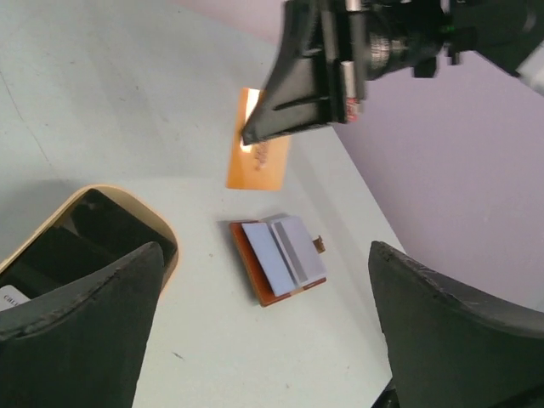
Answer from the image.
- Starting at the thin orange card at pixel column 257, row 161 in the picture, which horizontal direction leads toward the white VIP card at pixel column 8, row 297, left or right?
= left
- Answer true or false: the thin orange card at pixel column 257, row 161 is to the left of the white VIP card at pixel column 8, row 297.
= false
